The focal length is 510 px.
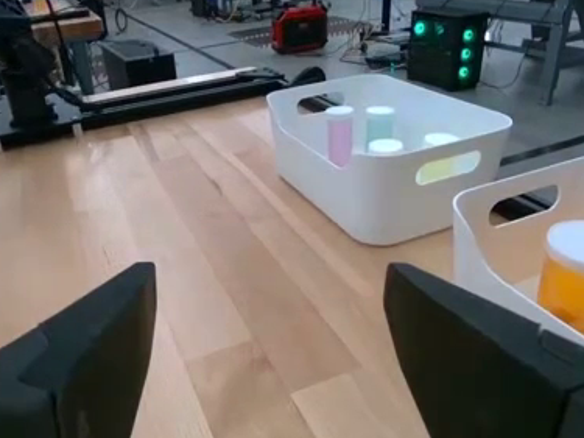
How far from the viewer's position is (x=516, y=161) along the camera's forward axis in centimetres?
216.3

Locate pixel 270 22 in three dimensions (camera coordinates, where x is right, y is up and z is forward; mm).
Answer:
(-188, 1620, 4139)

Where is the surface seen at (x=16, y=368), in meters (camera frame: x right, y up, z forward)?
(-0.035, -0.019, 0.060)

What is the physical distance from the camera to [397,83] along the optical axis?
52.4 cm

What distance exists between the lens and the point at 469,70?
3.00 meters

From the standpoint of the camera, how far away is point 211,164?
56.9 cm

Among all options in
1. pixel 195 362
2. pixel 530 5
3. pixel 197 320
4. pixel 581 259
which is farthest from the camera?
pixel 530 5

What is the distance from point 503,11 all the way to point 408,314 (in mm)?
3121

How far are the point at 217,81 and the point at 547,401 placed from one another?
781 millimetres

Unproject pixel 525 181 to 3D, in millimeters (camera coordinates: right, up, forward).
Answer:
(143, 23, 333)

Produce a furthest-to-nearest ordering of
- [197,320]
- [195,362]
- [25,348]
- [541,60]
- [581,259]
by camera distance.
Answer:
[541,60] → [197,320] → [195,362] → [581,259] → [25,348]

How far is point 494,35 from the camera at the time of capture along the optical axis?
11.574 feet

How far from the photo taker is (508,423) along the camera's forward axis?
7.1 centimetres

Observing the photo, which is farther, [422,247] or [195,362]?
[422,247]

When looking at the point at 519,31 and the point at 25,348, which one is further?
the point at 519,31

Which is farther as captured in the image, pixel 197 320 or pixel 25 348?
pixel 197 320

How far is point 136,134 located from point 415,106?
1.190 ft

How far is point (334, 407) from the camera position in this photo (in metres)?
0.28

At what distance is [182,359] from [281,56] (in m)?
3.23

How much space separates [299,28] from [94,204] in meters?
3.29

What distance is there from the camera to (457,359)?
0.08m

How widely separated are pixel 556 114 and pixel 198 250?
2666mm

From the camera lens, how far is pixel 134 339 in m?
0.09
